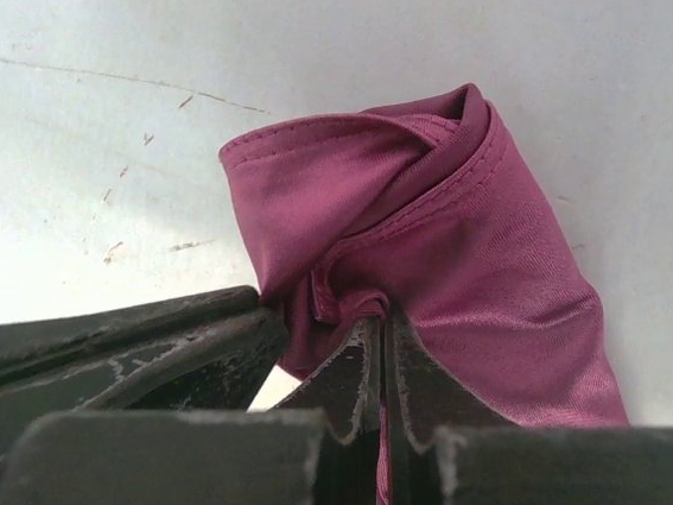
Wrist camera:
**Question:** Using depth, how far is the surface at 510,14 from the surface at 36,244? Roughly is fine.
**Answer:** approx. 7in

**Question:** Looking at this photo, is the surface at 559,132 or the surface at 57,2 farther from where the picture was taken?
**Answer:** the surface at 57,2

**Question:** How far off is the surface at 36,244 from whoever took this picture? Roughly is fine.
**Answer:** approx. 8in

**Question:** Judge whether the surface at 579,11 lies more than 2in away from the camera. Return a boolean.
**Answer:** true

